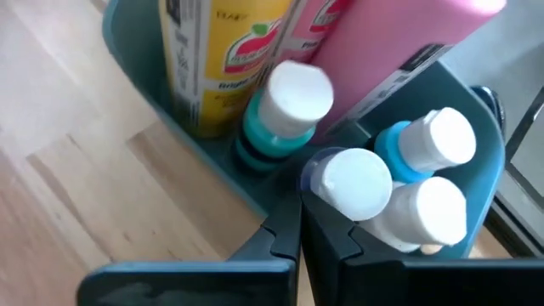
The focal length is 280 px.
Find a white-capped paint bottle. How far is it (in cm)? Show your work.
Location: (422, 219)
Edges: (408, 184), (418, 247)
Apparent span = sqrt((418 - 408)^2 + (247 - 184)^2) = 64 px
True span: about 2.7 cm
Distance = focal length * true span / apparent span = 280 * 2.7 / 64 = 11.8 cm
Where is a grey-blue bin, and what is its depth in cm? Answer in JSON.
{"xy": [435, 92], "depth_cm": 18.1}
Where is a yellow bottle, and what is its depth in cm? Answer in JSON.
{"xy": [219, 32], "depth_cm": 9.3}
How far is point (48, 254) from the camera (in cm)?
14.7
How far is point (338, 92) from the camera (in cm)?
15.4
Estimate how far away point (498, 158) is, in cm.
16.2
